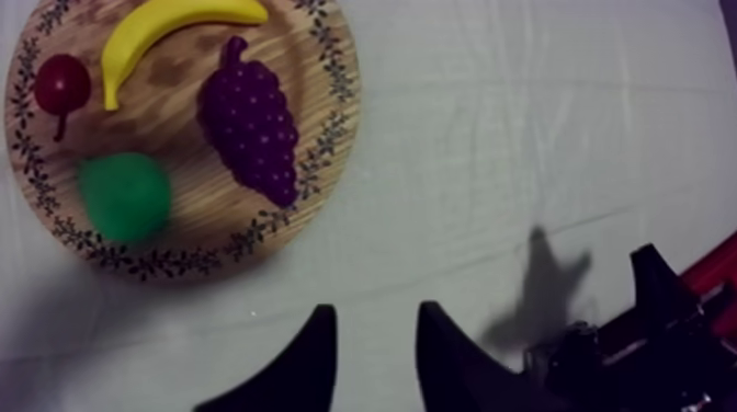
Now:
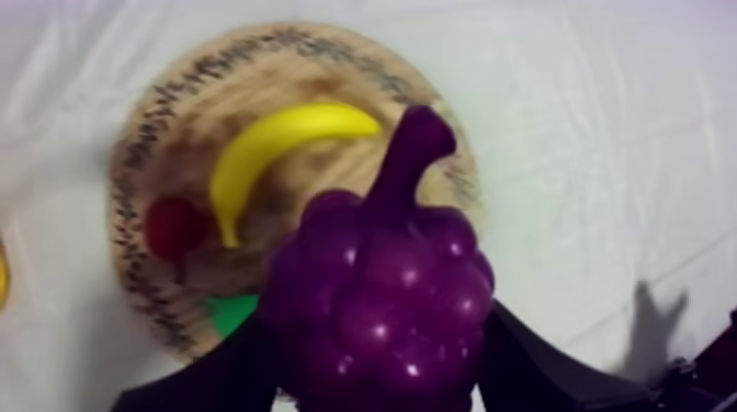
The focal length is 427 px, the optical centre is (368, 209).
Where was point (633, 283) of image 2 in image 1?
[528, 224]
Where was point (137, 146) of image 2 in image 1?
[51, 13]
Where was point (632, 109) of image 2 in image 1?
[539, 53]
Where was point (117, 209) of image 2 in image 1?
[19, 69]
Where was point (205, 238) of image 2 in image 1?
[89, 100]
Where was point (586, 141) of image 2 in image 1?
[483, 70]
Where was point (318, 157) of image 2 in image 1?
[208, 38]
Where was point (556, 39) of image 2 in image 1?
out of view
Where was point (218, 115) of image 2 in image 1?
out of view
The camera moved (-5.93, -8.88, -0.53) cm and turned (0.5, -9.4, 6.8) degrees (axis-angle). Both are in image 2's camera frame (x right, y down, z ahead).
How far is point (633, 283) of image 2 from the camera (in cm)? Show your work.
Match in image 1: (528, 224)
Lens distortion: too large to triangulate
Depth ≈ 41.4 cm
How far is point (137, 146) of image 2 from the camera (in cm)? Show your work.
Match in image 1: (51, 13)
Lens distortion: too large to triangulate
Depth ≈ 32.9 cm
